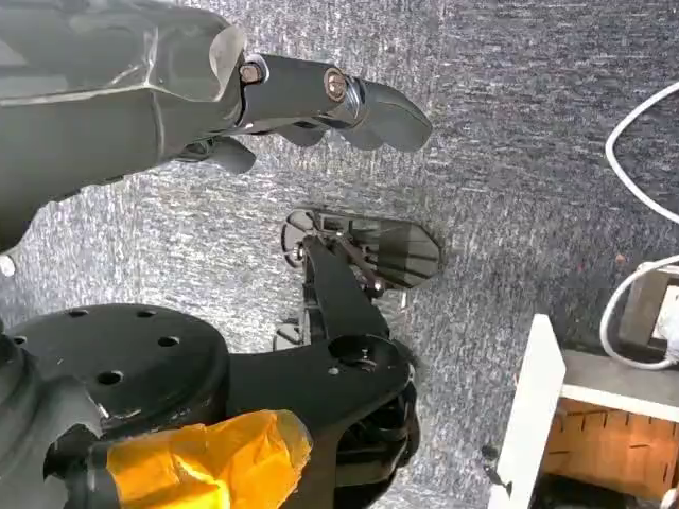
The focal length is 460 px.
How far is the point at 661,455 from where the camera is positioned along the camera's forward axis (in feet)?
1.940

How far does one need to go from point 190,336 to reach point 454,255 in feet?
1.628

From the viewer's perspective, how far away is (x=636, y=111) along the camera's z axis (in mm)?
530

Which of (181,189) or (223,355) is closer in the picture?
(223,355)

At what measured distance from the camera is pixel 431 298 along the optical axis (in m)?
0.671

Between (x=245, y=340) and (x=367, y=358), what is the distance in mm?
532

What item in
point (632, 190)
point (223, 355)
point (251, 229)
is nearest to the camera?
point (223, 355)

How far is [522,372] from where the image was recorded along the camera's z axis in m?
0.654

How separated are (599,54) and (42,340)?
0.605 meters

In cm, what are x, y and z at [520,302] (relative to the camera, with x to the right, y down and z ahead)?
(24.4, 6.6, 63.2)

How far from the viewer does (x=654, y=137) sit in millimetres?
534

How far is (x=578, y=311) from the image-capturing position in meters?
0.610

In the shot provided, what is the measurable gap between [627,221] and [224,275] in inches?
23.25

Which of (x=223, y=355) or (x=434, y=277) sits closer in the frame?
(x=223, y=355)

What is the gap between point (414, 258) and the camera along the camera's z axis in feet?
2.132

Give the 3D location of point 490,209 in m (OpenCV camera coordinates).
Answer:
(0.197, -0.059, 0.612)

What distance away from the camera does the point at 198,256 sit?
0.784 meters

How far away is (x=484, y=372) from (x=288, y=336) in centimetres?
31.2

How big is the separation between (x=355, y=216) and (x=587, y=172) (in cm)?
29.6

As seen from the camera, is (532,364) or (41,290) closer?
(532,364)

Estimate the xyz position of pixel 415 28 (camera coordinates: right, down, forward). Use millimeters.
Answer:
(96, -288, 584)

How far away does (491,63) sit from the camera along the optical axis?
0.567m

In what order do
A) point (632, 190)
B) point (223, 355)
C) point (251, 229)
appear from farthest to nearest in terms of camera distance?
point (251, 229) → point (632, 190) → point (223, 355)
